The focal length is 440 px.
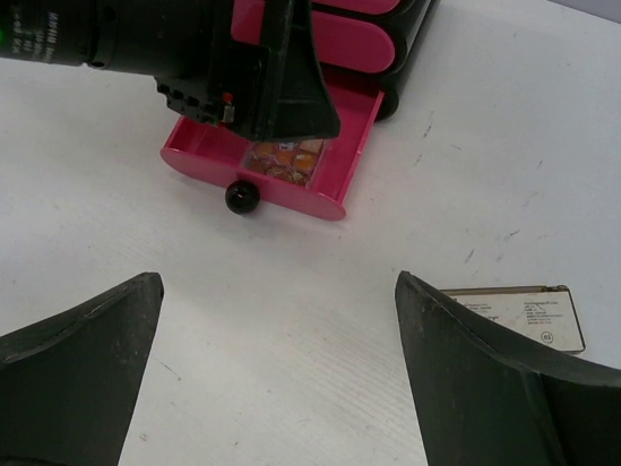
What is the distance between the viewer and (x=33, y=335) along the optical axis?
89 mm

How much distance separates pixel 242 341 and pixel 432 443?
25.9cm

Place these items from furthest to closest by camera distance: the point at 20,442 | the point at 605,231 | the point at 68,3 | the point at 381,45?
the point at 605,231
the point at 381,45
the point at 68,3
the point at 20,442

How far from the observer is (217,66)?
23.5 cm

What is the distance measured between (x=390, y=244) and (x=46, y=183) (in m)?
0.342

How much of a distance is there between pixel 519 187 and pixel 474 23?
8.27 inches

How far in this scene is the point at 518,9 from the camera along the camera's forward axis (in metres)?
0.495

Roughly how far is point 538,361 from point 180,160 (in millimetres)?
368

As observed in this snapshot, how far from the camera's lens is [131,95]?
1.563 ft

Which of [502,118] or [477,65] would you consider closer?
[502,118]

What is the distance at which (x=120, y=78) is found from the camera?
1.604ft

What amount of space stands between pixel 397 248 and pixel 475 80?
20.6 centimetres

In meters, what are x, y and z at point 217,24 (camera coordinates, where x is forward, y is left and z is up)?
(0.225, 0.048, 0.107)

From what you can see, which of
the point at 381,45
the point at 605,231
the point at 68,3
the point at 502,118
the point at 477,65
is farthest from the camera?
the point at 477,65

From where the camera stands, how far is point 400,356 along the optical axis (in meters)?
0.343

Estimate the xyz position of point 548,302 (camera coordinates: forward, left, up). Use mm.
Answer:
(344, -183, -54)

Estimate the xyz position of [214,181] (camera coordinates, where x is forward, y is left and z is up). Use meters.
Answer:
(0.413, 0.090, 0.048)

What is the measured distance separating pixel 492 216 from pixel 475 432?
1.091 ft

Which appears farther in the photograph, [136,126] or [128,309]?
[136,126]

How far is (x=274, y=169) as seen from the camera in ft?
1.329

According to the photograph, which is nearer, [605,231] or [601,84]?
[605,231]

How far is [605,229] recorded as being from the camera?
14.93 inches

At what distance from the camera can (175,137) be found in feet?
1.318
